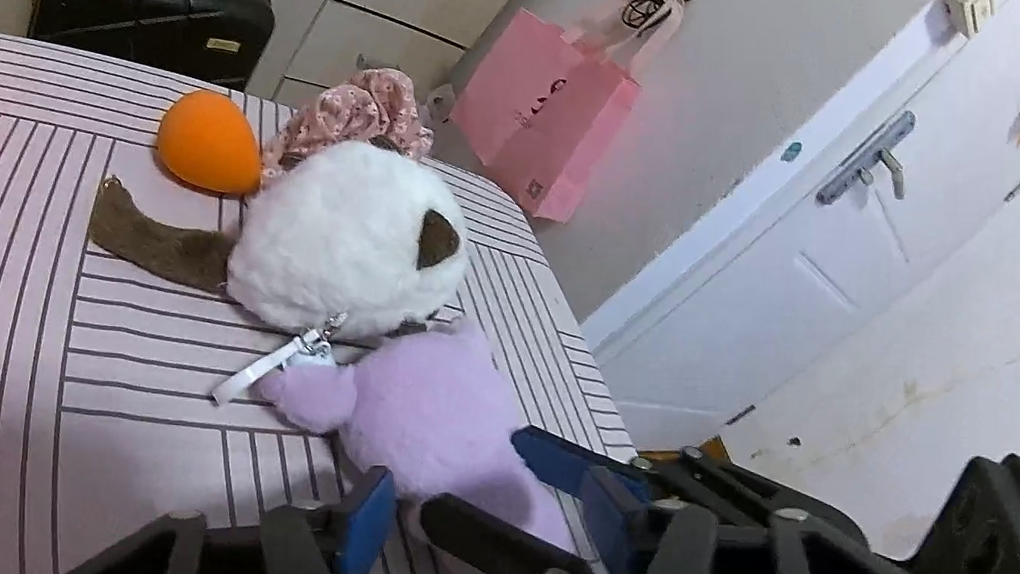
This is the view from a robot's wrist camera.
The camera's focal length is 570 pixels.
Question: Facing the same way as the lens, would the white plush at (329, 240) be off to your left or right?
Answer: Left.

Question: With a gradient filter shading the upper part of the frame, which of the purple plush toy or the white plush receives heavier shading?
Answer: The white plush.

